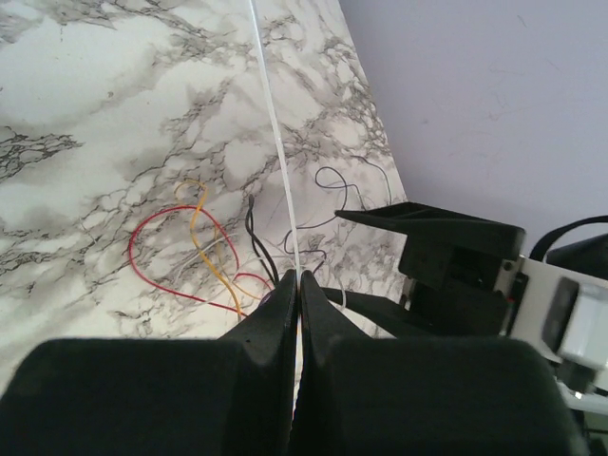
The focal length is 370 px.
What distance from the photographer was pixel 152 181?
1.077 ft

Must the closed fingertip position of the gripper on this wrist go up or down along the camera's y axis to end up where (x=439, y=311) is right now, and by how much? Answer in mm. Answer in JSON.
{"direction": "down", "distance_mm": 45}

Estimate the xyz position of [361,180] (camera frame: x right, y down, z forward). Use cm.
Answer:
(9.5, -8.1, 61.4)

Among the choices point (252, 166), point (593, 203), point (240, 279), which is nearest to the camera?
point (240, 279)

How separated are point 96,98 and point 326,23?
0.46 meters

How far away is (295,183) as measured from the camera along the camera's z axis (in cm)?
48.1

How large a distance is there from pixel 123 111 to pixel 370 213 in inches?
9.03

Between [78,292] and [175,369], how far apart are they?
281 millimetres

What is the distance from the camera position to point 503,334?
246mm

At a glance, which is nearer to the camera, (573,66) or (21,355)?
(21,355)

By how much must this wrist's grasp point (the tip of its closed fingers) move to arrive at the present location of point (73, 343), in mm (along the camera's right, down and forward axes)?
(-15, -7, -115)

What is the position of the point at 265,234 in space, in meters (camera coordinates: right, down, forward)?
(-0.043, 0.005, 0.422)

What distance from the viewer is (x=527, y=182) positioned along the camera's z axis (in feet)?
2.26

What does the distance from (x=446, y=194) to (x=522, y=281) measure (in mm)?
565

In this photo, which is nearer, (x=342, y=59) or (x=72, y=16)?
(x=72, y=16)

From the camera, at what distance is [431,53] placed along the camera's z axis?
0.70 metres

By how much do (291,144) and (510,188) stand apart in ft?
1.54

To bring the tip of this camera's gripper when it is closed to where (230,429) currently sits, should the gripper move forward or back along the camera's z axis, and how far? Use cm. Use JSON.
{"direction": "back", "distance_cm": 11.6}

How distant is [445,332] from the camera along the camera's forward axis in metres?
0.28

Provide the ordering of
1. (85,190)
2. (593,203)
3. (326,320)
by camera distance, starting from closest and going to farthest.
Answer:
(326,320) < (85,190) < (593,203)

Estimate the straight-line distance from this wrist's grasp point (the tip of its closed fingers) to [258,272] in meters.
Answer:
0.26

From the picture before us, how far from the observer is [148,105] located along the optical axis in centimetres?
34.0

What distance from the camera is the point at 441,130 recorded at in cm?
74.2

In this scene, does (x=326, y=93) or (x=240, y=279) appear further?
(x=326, y=93)

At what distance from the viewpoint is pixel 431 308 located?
0.956ft

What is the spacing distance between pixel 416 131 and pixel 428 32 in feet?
0.60

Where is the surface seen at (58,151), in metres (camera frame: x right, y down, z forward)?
(-0.183, -0.058, 0.275)
